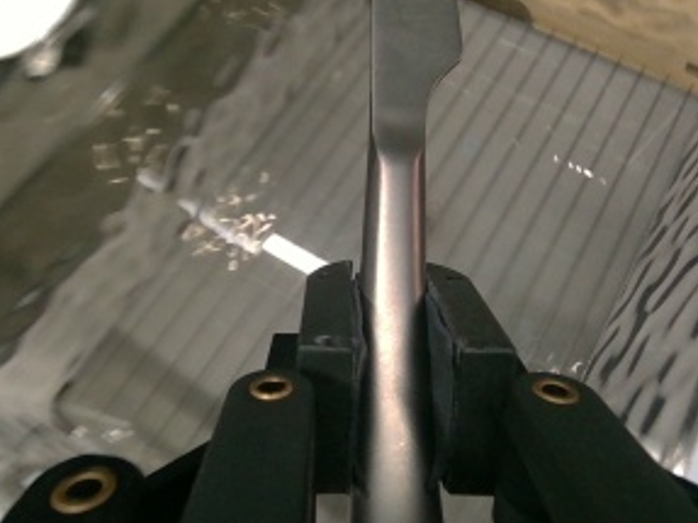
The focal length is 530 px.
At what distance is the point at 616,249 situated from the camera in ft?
0.649

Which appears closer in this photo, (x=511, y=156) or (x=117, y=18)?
(x=511, y=156)

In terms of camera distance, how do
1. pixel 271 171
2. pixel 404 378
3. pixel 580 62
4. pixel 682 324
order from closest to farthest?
1. pixel 404 378
2. pixel 682 324
3. pixel 271 171
4. pixel 580 62

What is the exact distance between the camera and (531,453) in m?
0.063

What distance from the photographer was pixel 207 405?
0.176 metres

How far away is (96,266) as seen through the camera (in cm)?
19.3

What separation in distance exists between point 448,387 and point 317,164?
0.484ft

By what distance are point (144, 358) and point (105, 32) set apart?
15.3cm

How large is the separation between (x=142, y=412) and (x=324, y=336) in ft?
0.404

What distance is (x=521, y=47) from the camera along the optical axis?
0.236 metres

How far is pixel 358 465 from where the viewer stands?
80 mm

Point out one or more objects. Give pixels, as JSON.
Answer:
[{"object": "metal utensil", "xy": [395, 193]}]

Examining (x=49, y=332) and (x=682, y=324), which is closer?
(x=682, y=324)

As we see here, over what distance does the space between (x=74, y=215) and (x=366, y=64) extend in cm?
13.5

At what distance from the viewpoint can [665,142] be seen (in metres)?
0.216

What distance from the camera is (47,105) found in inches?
8.68

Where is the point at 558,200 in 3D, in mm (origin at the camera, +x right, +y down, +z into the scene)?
(80, -23, 206)

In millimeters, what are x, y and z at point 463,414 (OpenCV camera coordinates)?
(16, 22, 75)
